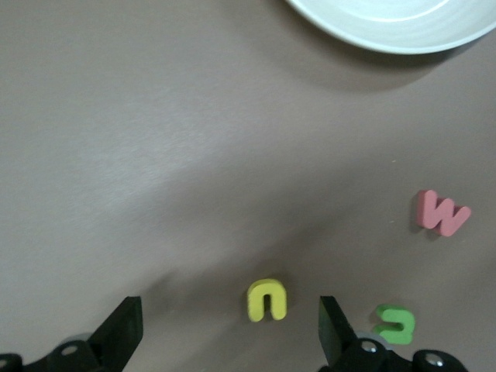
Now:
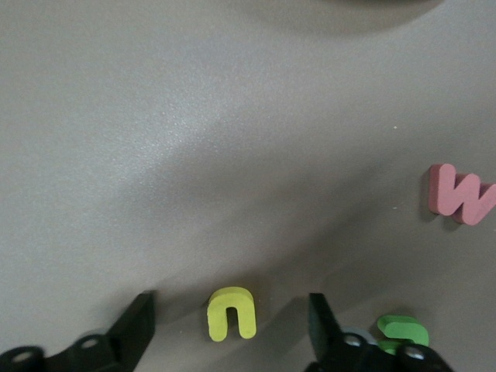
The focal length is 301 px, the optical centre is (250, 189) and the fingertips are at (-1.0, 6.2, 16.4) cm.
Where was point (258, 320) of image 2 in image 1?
[289, 304]
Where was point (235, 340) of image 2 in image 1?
[268, 321]
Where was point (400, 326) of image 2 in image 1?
[394, 312]
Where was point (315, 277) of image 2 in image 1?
[330, 272]
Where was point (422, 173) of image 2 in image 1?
[412, 196]
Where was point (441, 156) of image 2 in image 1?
[426, 183]
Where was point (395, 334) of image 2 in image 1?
[390, 318]
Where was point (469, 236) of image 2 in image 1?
[445, 245]
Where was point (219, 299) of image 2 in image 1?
[258, 288]
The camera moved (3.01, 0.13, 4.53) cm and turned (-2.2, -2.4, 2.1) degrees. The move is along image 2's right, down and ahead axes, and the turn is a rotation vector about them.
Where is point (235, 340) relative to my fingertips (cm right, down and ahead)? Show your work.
Same point in image 1: (268, 321)
Lens distortion: small
Corrected for the turn = (268, 321) rotated by (2.2, 2.4, -2.1) degrees = (285, 307)
Parallax in x = 285 - 235 = 50 px
Pixels from centre = 285 - 250 = 35 px
Depth = (focal length × move right - pixels from centre × move ahead) / parallax = (301 × 3.01 - 35 × 4.53) / 50 = (906.01 - 158.55) / 50 = 747.46 / 50 = 14.9 cm
Right of the camera = (x - centre x) × depth / focal length = (235 - 250) × 14.9 / 301 = -0.7 cm
Down from the camera = (y - centre y) × depth / focal length = (340 - 189) × 14.9 / 301 = 7.5 cm
From the fingertips = (right, down, depth) - fingertips = (-0.7, 7.5, 14.9) - (-1.0, 6.2, 16.4) = (0.3, 1.3, -1.5) cm
Between the fingers? maybe
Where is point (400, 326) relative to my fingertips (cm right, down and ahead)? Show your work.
Same point in image 1: (394, 312)
Lens distortion: small
Corrected for the turn = (394, 312) rotated by (2.2, 2.4, -2.1) degrees = (412, 296)
Parallax in y = 296 - 326 = -30 px
Pixels from centre = 296 - 189 = 107 px
Depth = (focal length × move down - pixels from centre × move ahead) / parallax = (301 × 0.13 - 107 × 4.53) / (-30) = (39.13 - 484.71) / (-30) = -445.58 / (-30) = 14.9 cm
Right of the camera = (x - centre x) × depth / focal length = (400 - 250) × 14.9 / 301 = 7.4 cm
Down from the camera = (y - centre y) × depth / focal length = (326 - 189) × 14.9 / 301 = 6.8 cm
From the fingertips = (right, down, depth) - fingertips = (7.4, 6.8, 14.9) - (-1.0, 6.2, 16.4) = (8.4, 0.6, -1.5) cm
Between the fingers? no
